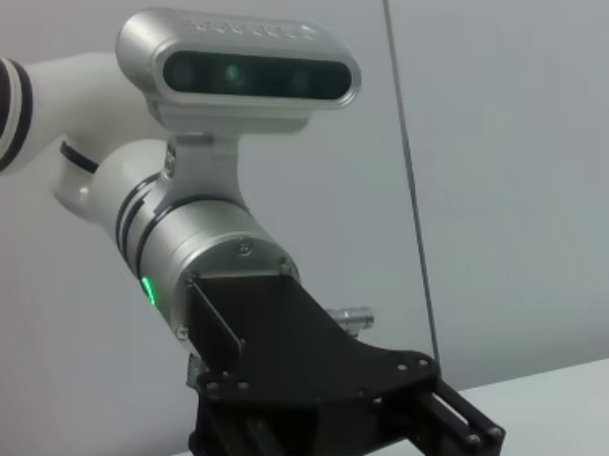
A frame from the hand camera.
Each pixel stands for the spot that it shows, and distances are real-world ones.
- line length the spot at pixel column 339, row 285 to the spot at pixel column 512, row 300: 154 mm
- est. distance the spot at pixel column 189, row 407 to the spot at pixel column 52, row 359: 111 mm
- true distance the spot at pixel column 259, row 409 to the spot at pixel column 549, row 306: 544 mm
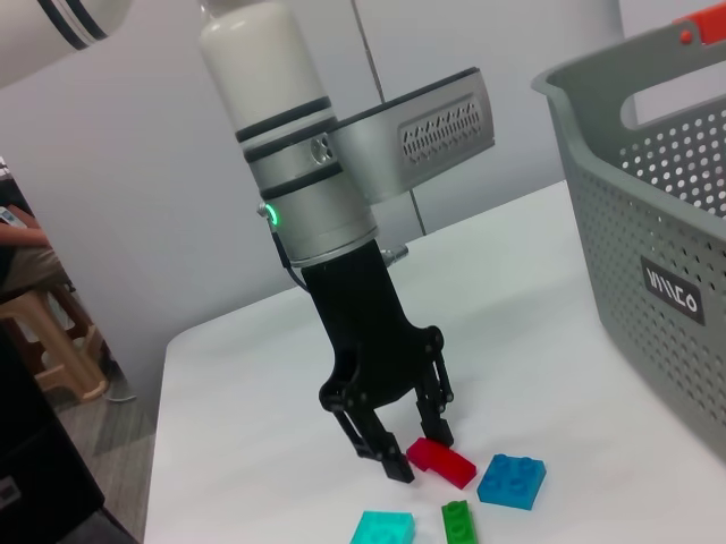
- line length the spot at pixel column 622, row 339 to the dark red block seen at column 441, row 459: 148 mm
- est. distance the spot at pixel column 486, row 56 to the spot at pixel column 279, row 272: 342 mm
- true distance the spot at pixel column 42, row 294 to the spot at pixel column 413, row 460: 1815 mm
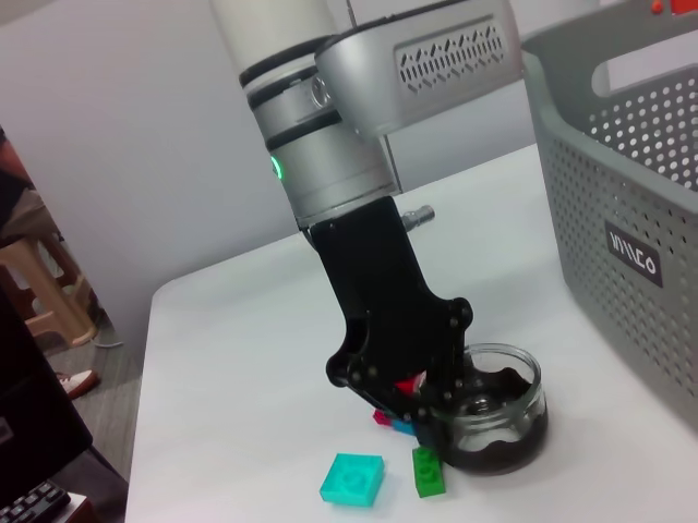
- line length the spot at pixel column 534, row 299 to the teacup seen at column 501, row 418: 175 mm
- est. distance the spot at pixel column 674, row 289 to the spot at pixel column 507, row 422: 116 mm
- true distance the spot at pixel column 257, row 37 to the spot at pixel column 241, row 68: 19 mm
